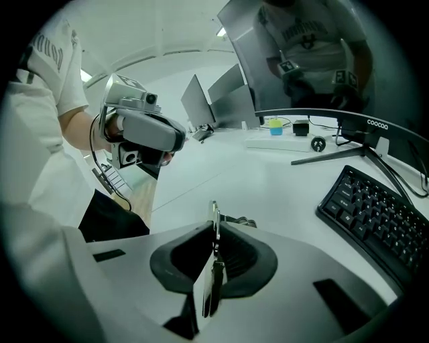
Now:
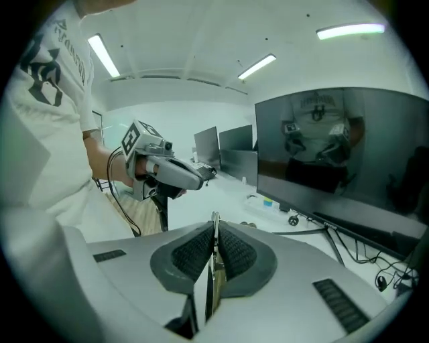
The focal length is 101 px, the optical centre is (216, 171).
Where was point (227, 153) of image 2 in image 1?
[219, 106]
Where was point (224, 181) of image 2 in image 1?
[221, 134]
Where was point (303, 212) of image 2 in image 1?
[331, 114]
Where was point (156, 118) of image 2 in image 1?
hidden
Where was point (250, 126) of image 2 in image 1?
[236, 66]
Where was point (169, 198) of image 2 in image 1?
[162, 165]
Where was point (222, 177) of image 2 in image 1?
[220, 132]
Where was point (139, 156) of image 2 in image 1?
moved
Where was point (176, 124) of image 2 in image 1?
[165, 103]
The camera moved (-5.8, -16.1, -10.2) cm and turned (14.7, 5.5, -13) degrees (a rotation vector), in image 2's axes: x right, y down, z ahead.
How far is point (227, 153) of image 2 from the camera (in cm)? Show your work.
Match in image 1: (219, 106)
Lens distortion: too large to triangulate
Depth by eye ≈ 95.1 cm
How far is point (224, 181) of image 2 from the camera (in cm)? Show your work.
Match in image 1: (221, 134)
Lens distortion: small
With the camera's turn undone = (221, 134) rotated by (-14.7, -5.5, 13) degrees = (216, 162)
Parallax in y = 162 - 181 = -19 px
Pixels from centre = 162 - 171 = -9 px
Depth = (focal length × move down - pixels from centre × move ahead) / parallax = (101 × (-16.1) - (-9) × (-10.2)) / (-19) = (-1626.1 - 91.8) / (-19) = -1717.9 / (-19) = 90.4 cm
